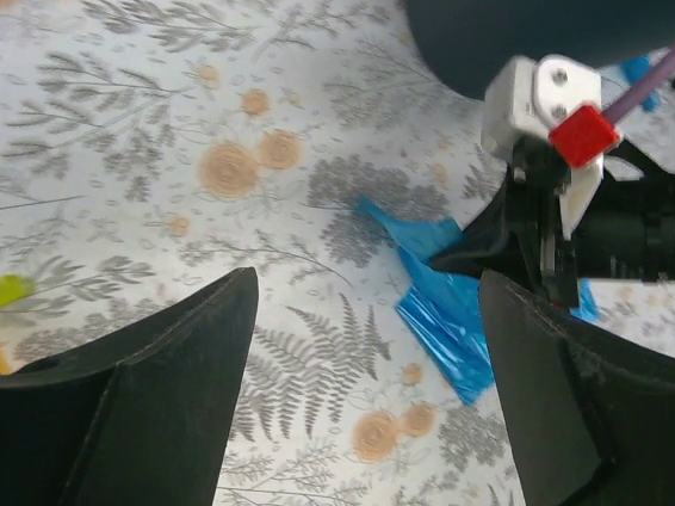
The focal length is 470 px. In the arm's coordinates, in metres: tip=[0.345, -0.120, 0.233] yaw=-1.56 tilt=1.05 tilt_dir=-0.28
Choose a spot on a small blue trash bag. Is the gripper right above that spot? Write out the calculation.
Small blue trash bag: at (438, 308)
Spot straight below the gripper: (240, 274)
Gap right in the picture ≈ 0.166 m
Gap up in the picture ≈ -0.028 m
Picture right, in the arm's axes = (cos(yaw), sin(yaw)) = (cos(-1.56), sin(-1.56)) = (0.011, -1.000)
Picture up, in the arm's axes = (-sin(yaw), cos(yaw)) = (1.000, 0.011)
Move = gap right · picture right + gap up · picture up = 0.166 · (0.011, -1.000) + (-0.028) · (1.000, 0.011) = (-0.026, -0.166) m
Target = tip + move = (0.345, -0.120) + (-0.026, -0.166) = (0.319, -0.286) m
Length of the move = √((-0.026)² + (-0.166)²) = 0.168 m
Lined up (within 0.02 m)? 0.168 ≥ 0.02, so no
